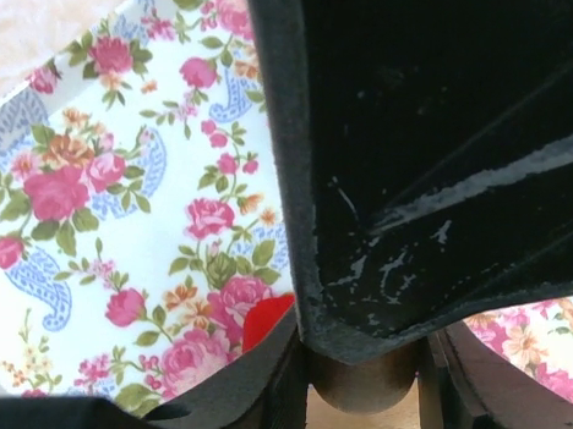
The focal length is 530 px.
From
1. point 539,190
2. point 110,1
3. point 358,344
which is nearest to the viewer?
point 539,190

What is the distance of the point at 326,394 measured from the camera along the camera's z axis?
12.6cm

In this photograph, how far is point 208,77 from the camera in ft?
0.82

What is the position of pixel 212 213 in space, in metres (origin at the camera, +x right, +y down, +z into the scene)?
(-0.031, 0.000, 0.235)

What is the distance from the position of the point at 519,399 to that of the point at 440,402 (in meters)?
0.03

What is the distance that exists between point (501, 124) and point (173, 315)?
0.19m

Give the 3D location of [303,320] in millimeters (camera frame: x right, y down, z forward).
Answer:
(3, 17, 85)

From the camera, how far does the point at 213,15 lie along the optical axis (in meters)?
0.26

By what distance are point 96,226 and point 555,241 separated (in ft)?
0.68

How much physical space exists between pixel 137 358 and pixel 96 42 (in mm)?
135

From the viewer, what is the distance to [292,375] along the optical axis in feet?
0.32

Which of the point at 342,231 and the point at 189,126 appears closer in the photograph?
the point at 342,231

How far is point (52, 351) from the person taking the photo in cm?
22.7

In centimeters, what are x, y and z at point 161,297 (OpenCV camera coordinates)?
(-5.1, 3.5, 22.9)

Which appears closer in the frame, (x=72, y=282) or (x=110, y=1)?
(x=72, y=282)

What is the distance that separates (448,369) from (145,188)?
6.98 inches

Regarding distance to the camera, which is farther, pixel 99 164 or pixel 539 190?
pixel 99 164

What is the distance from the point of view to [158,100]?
0.25 meters

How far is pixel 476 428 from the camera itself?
0.220ft

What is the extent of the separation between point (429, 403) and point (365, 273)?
0.06 metres

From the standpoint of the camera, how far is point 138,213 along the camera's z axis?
9.33 inches

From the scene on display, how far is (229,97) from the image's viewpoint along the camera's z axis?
0.813 feet

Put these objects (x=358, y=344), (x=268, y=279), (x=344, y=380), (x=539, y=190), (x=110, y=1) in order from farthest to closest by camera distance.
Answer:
(x=110, y=1)
(x=268, y=279)
(x=344, y=380)
(x=358, y=344)
(x=539, y=190)
